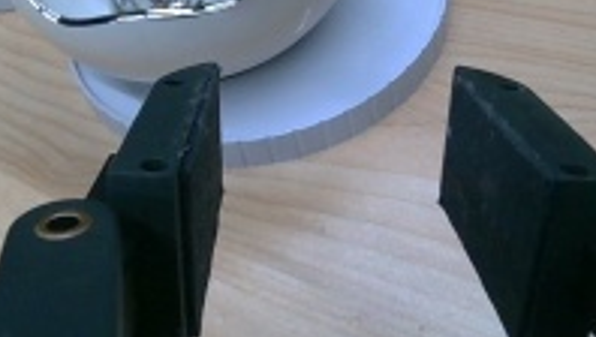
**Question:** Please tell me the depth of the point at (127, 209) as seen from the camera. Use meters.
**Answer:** Roughly 0.076 meters from the viewpoint.

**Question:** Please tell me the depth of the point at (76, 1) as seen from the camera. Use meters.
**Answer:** Roughly 0.262 meters from the viewpoint.

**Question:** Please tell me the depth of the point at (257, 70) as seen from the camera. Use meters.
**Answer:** Roughly 0.253 meters from the viewpoint.

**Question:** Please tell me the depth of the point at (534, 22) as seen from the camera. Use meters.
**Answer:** Roughly 0.265 meters from the viewpoint.

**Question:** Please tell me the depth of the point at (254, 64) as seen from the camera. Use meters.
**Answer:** Roughly 0.231 meters from the viewpoint.

